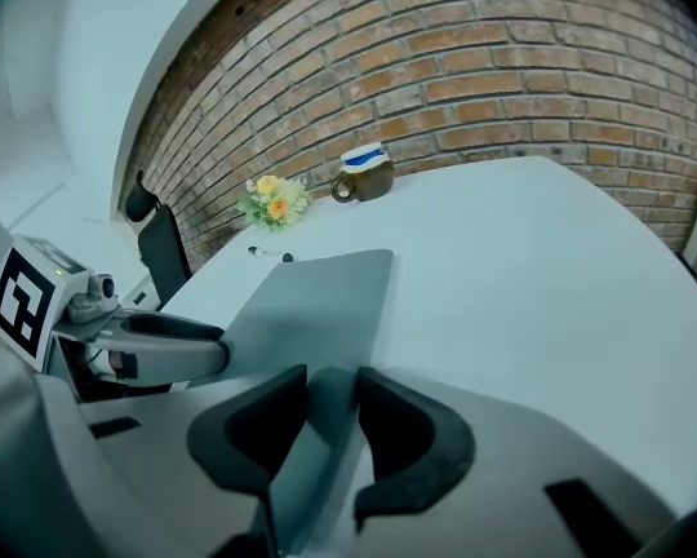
Is it the folder located at (314, 299) or point (383, 147) that's closer to the camera? Answer in a sentence. -> Depth-wise, of the folder located at (314, 299) and point (383, 147), the nearer is the folder located at (314, 299).
Do you think point (285, 248) or point (336, 443) is closer to the camera? Answer in a sentence. -> Looking at point (285, 248) and point (336, 443), the camera sits closer to point (336, 443).
Based on this photo, what's the distance between point (476, 224) and point (360, 195)? Tell me briefly. -> Going straight from point (476, 224) to point (360, 195) covers 21.1 cm.
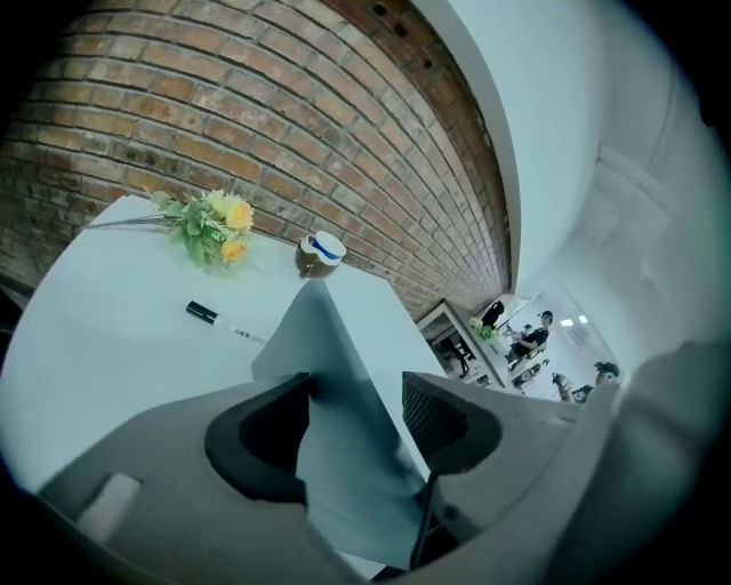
Is it point (338, 137) or point (417, 296) that's closer to the camera? Tell me briefly. -> Depth-wise, of point (338, 137) and point (417, 296), the nearer is point (338, 137).
Based on this photo, what's the distance between point (258, 202) and point (417, 296)? Tell me briefly. -> Going straight from point (258, 202) to point (417, 296) covers 102.5 cm.
